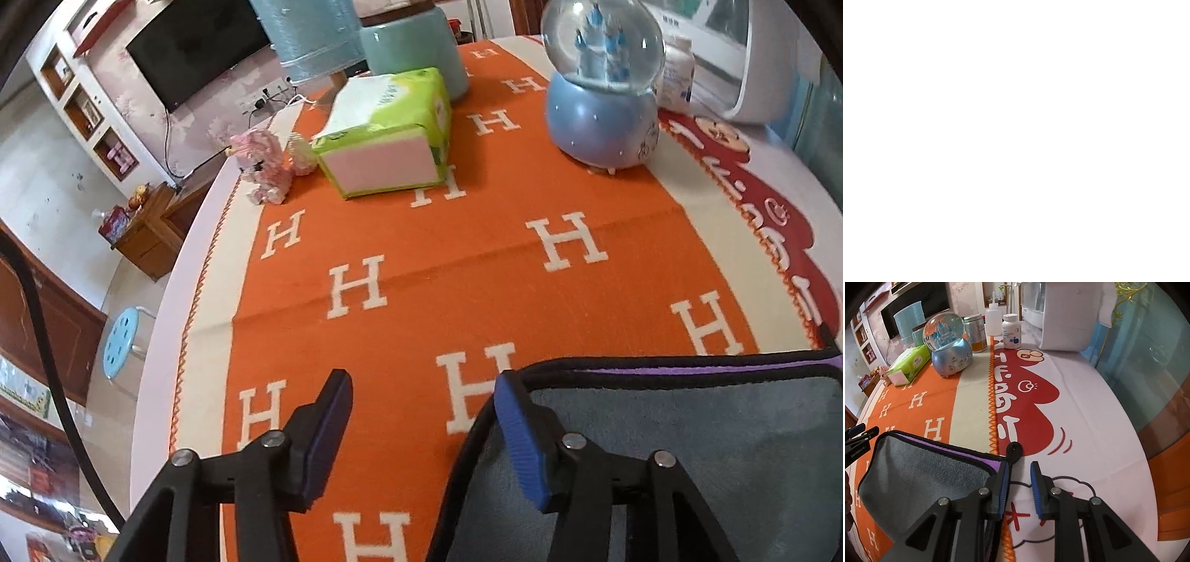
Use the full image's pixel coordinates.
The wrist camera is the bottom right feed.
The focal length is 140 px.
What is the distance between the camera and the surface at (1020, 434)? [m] 0.191m
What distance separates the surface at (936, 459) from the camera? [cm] 15.8cm
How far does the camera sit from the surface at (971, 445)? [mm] 182mm
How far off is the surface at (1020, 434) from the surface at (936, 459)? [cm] 12.8cm
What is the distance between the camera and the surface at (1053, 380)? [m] 0.258m
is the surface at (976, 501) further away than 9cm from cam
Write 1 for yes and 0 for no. 0
